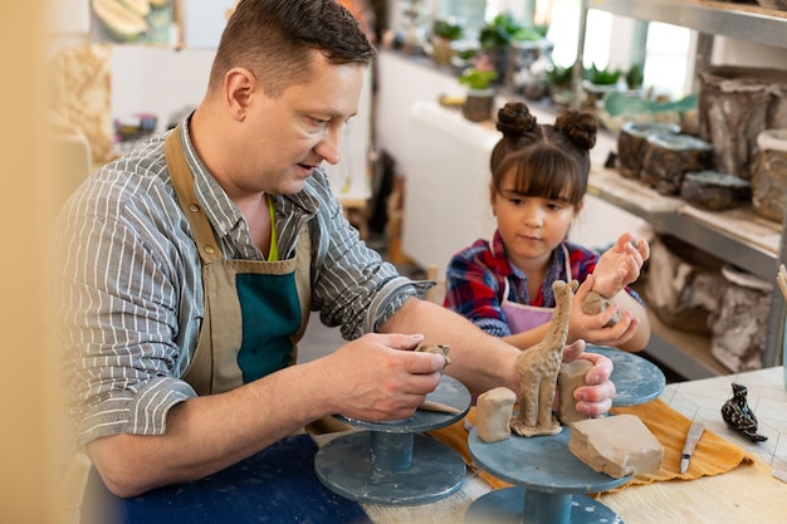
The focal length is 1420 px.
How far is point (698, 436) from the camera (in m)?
1.717
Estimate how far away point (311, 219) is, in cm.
186.1
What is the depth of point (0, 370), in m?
0.798
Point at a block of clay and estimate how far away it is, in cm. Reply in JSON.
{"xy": [616, 445], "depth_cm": 143.6}
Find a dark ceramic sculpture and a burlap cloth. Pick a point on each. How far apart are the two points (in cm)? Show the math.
Dark ceramic sculpture: pixel (741, 415), depth ≈ 175.9 cm
Burlap cloth: pixel (661, 430), depth ≈ 174.5 cm
Offset in the image plane ≈ 10.2 cm
Depth offset = 175.9 − 174.5 = 1.4 cm
Distance = √(offset in the image plane² + depth offset²) = √(10.2² + 1.4²) = 10.3 cm
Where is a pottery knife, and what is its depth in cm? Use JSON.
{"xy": [690, 445], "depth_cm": 169.4}
